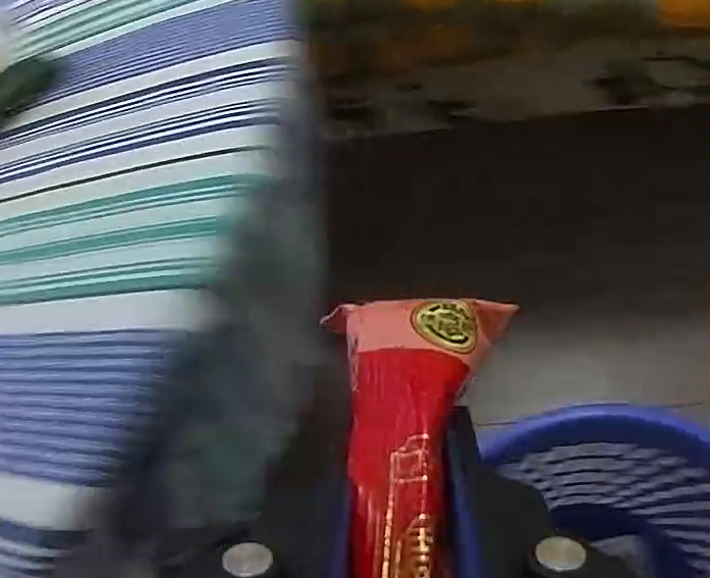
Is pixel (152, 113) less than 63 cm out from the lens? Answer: yes
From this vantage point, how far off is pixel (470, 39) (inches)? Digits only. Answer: 17.7
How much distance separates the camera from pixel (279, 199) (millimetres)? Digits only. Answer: 233
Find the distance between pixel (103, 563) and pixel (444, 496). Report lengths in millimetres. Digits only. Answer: 135
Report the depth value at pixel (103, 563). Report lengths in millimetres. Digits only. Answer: 174
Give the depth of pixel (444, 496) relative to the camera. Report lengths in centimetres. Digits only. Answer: 9.3
